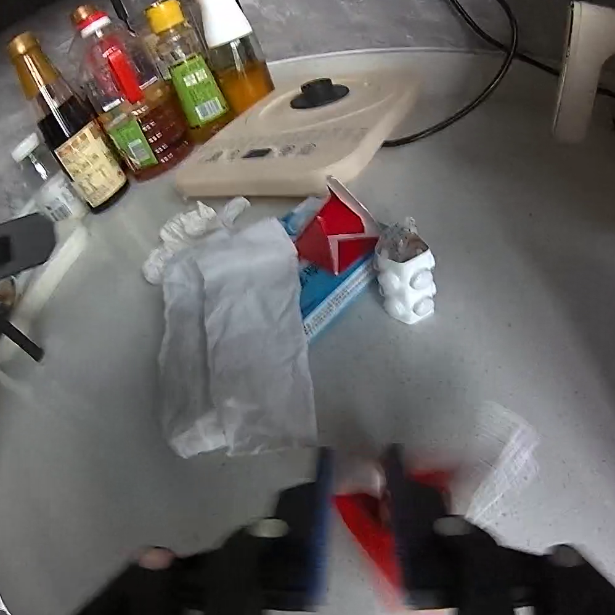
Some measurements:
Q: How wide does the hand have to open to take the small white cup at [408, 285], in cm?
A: 2.6 centimetres.
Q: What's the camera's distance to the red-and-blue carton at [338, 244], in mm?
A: 173 millimetres.
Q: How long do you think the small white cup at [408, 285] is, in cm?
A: 4.6 centimetres.
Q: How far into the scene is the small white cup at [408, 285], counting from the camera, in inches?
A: 6.0 inches.
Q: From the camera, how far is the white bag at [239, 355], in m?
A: 0.147 metres.
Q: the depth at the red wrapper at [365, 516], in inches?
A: 4.3 inches.
